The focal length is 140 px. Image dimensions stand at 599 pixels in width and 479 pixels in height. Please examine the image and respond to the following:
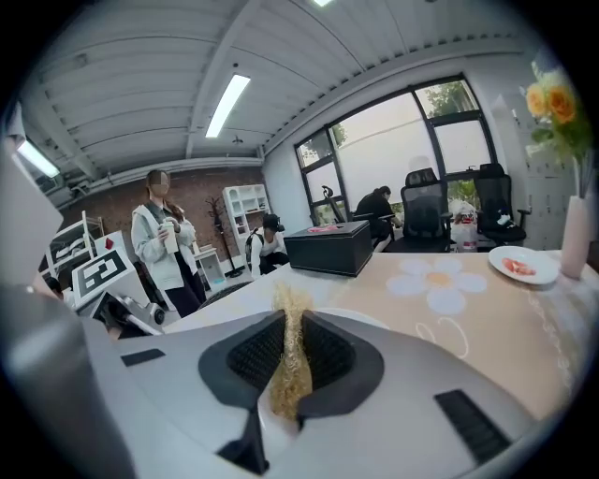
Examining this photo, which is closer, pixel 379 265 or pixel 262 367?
pixel 262 367

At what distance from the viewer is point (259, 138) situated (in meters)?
2.844

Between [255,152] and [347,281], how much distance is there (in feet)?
13.644

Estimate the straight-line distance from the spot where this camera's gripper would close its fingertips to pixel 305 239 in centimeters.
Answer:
24.1

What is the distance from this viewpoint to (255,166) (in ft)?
11.514

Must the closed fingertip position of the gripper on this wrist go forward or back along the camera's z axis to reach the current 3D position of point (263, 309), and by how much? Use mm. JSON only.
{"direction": "forward", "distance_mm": 140}

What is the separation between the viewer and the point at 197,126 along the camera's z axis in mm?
1701

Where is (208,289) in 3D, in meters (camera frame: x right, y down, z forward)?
(-1.745, 0.949, 2.479)

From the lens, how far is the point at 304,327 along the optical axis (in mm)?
95

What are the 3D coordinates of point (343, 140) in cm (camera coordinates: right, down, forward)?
(91.4, -193.1, 228.2)

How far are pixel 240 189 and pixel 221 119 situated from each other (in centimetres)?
172.1

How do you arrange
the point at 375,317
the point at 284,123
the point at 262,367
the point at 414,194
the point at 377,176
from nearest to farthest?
1. the point at 262,367
2. the point at 375,317
3. the point at 414,194
4. the point at 377,176
5. the point at 284,123

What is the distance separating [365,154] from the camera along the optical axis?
2.113m

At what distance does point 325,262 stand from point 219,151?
3.708m

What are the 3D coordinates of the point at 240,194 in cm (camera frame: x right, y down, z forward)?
(-130.4, -111.9, 308.3)

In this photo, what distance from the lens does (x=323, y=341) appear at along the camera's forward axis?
7.3cm

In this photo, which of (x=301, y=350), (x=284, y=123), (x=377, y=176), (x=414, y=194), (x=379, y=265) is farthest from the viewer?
(x=284, y=123)

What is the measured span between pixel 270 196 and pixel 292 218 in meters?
0.929

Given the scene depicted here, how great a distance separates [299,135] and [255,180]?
61.97 inches

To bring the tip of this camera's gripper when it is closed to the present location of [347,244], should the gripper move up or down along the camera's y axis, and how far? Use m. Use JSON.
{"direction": "up", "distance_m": 0.048}

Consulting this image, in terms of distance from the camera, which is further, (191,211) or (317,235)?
(191,211)

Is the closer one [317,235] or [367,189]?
[317,235]

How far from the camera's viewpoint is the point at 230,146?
271.0 cm

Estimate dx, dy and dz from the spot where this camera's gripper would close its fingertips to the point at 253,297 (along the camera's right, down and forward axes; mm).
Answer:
(-88, 72, 189)

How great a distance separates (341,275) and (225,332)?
27.2 centimetres

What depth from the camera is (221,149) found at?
267.4cm

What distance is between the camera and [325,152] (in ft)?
8.610
